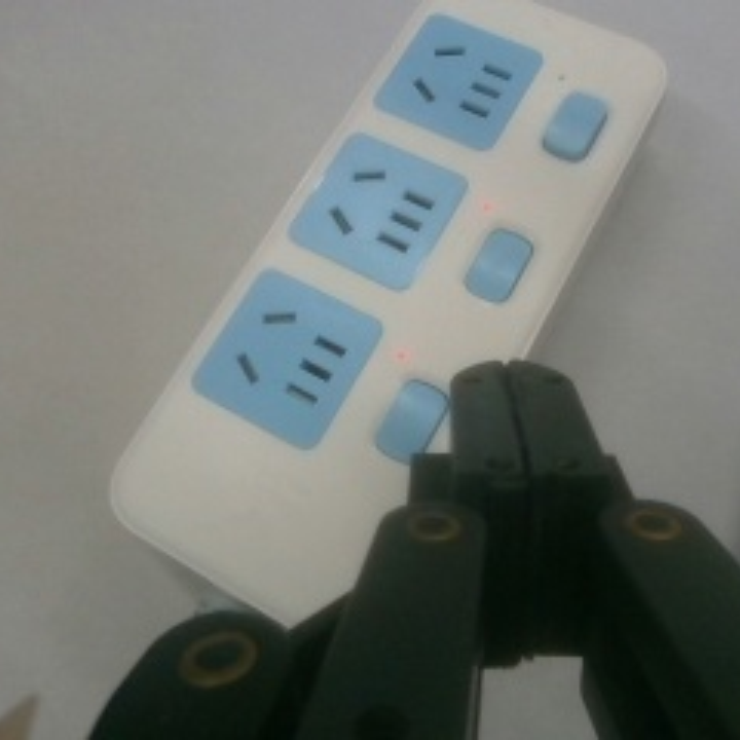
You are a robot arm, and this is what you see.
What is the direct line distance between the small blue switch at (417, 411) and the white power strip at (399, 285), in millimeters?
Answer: 31 millimeters
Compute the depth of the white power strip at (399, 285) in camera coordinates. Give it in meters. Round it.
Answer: 0.16 meters
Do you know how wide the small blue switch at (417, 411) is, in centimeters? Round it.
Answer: 1 centimeter
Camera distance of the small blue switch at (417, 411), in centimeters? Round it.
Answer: 15 centimeters
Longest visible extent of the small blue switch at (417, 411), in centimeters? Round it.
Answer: 2 centimeters
